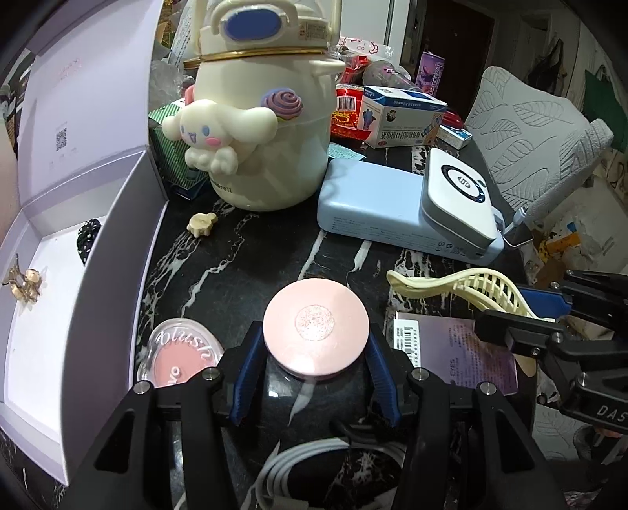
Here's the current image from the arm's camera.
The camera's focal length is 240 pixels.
For this image, is the round pink compact near (316,332) less than 60 millimeters away from the camera? Return a boolean. Answer: false
From where the camera is, is the purple card near (451,353) the more distant one compared to the cream Cinnamoroll jug near (263,118)? Return a boolean. Answer: true
which one is more distant the point at (295,129) or the blue power bank near (377,208) Answer: the blue power bank near (377,208)
Of the point at (392,136) and the point at (116,255), which sits deeper in the scene? Answer: the point at (392,136)
Which is the more faraway one, the point at (298,383) or the point at (349,207)? Answer: the point at (349,207)
Guess how far the point at (250,74) is from the lens. (Unit: mm) Answer: 90 millimeters
Depth of the point at (259,68) from the viewer? (Unit: mm) Answer: 88 millimeters
